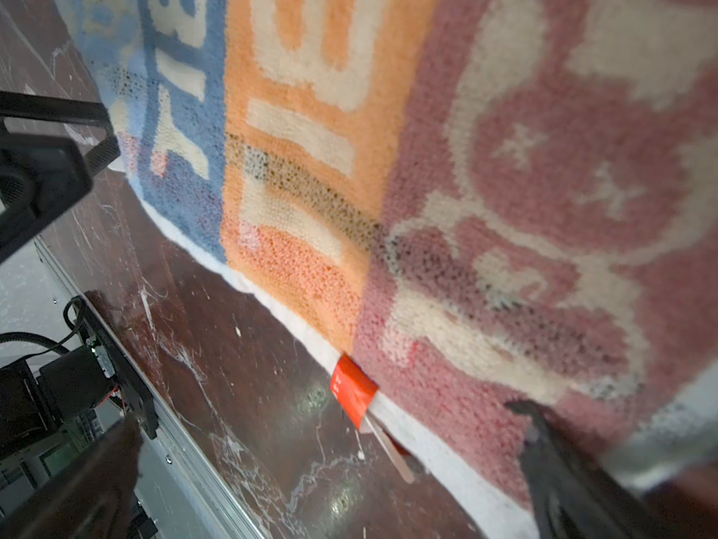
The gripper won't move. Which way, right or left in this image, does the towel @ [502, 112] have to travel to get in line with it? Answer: Left
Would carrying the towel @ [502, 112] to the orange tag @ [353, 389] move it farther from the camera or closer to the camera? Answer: Farther
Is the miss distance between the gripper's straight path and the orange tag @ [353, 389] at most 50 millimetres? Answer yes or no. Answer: Yes
